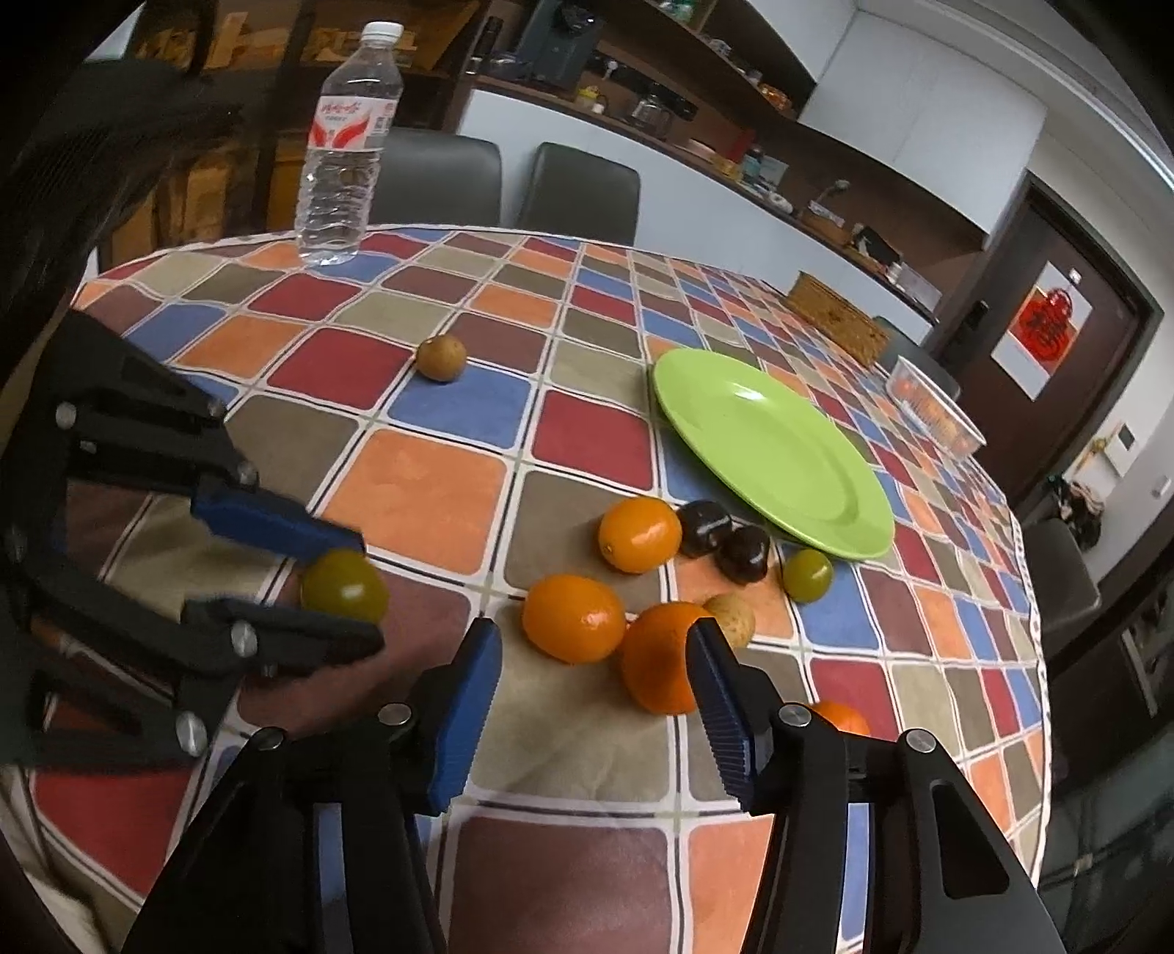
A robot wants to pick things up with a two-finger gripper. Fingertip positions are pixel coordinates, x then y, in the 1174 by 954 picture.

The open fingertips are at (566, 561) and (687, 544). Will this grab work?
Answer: No

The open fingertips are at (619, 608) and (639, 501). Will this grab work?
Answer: Yes

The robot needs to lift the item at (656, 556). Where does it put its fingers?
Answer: [[575, 514], [681, 586]]

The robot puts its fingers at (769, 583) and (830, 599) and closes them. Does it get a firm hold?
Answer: Yes

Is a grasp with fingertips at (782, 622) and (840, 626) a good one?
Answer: No

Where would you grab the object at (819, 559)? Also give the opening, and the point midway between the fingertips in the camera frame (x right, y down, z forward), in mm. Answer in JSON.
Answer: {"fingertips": [[769, 572], [826, 597]], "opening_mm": 43, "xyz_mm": [110, 43, 223]}

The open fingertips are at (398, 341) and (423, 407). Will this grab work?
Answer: No

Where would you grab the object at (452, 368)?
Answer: [[395, 354], [481, 388]]

